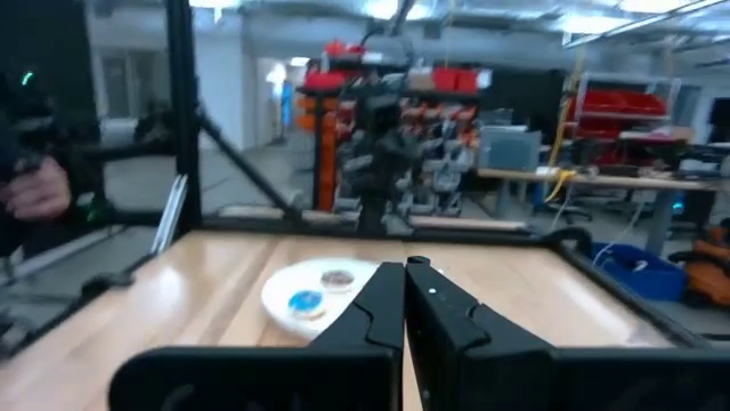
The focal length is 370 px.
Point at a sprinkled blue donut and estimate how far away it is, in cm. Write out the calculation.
Location: (305, 300)
Endpoints: (289, 301), (321, 301)
Size in the image = 321 − 289 = 32 px
Real size ≈ 3.9 cm
Depth = focal length × real size / size in the image = 370 × 3.9 / 32 = 45.1 cm
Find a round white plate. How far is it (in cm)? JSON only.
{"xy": [294, 279], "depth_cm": 50.4}
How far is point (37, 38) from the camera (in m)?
2.03
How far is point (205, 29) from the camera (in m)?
4.62
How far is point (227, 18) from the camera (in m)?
4.61
